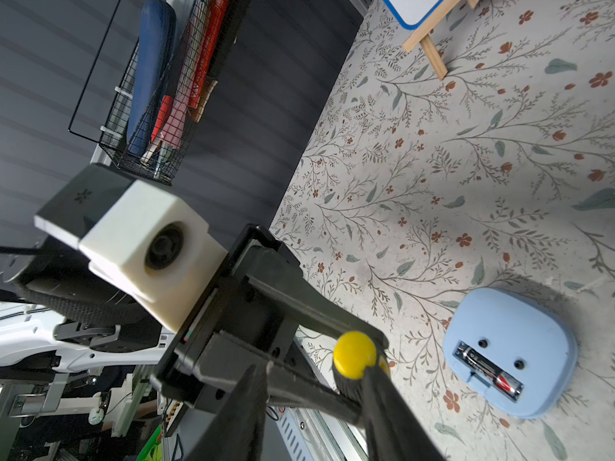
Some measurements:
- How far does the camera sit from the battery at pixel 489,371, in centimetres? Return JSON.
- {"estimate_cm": 24.6}
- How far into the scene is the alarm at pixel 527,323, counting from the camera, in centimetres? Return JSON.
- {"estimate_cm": 23.2}
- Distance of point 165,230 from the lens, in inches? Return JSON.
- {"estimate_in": 4.2}
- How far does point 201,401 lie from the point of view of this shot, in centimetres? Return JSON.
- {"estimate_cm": 14.5}
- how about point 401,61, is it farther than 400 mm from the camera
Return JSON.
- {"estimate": true}
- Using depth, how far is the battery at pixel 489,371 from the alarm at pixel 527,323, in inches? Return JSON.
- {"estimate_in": 2.1}
